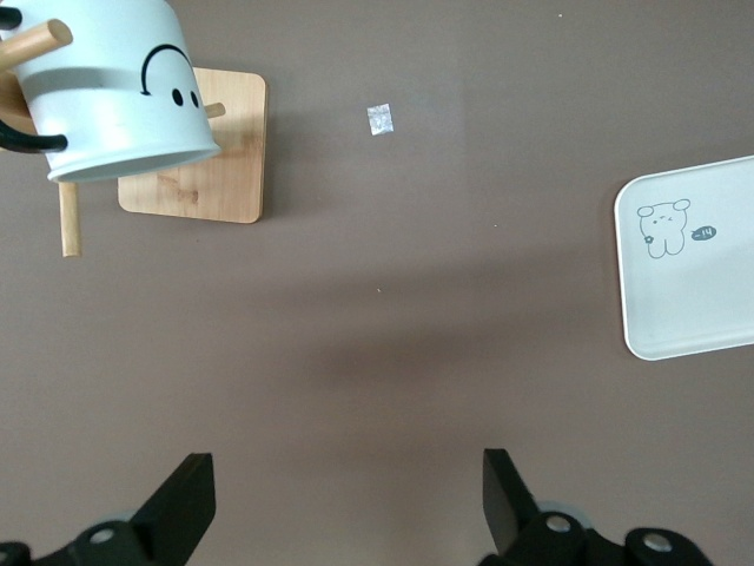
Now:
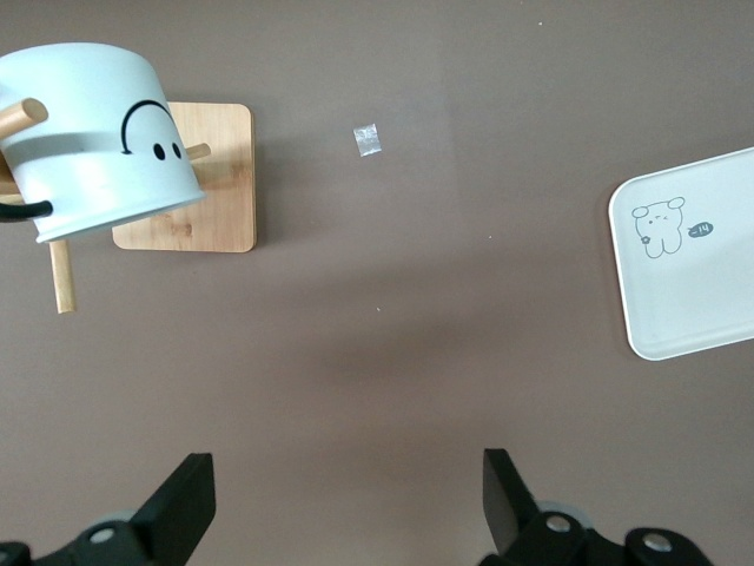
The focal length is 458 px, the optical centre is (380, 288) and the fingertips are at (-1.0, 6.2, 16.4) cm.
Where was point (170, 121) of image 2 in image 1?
[190, 69]
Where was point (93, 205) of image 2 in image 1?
[108, 143]
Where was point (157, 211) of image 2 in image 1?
[170, 157]
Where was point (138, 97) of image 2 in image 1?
[161, 40]
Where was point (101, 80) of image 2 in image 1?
[126, 17]
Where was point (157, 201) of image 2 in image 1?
[171, 146]
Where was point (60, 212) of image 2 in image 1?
[74, 148]
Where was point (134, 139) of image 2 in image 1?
[154, 81]
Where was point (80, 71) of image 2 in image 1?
[106, 5]
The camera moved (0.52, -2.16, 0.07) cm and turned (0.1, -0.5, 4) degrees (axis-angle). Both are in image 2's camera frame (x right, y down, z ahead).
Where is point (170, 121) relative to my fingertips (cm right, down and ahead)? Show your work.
Match in image 1: (190, 69)
Lens distortion: small
Corrected for the turn = (190, 69) rotated by (-0.1, 0.5, -4) degrees = (180, 84)
Parallax in y = 84 - 121 = -37 px
Pixels from centre = 84 - 288 = -204 px
Depth = (focal length * move down - pixels from centre * move ahead) / parallax = (458 * (-2.16) - (-204) * 0.07) / (-37) = (-989.28 - (-14.28)) / (-37) = -975 / (-37) = 26.4 cm
Right of the camera = (x - centre x) * depth / focal length = (170 - 380) * 26.4 / 458 = -12.1 cm
Down from the camera = (y - centre y) * depth / focal length = (121 - 288) * 26.4 / 458 = -9.6 cm
Offset = (right, down, depth) - fingertips = (-12.1, -9.6, 26.4) - (-1.0, 6.2, 16.4) = (-11.1, -15.8, 10.0) cm
Would closing now pinch that exact spot? no
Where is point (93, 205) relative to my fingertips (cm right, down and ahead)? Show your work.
Match in image 1: (108, 143)
Lens distortion: small
Corrected for the turn = (108, 143) rotated by (-0.1, 0.5, -4) degrees = (104, 164)
Parallax in y = 164 - 205 = -41 px
Pixels from centre = 164 - 288 = -124 px
Depth = (focal length * move down - pixels from centre * move ahead) / parallax = (458 * (-2.16) - (-124) * 0.07) / (-41) = (-989.28 - (-8.68)) / (-41) = -980.6 / (-41) = 23.9 cm
Right of the camera: about -15.2 cm
Down from the camera: about -4.3 cm
Offset = (right, down, depth) - fingertips = (-15.2, -4.3, 23.9) - (-1.0, 6.2, 16.4) = (-14.2, -10.5, 7.5) cm
Would closing now pinch that exact spot? no
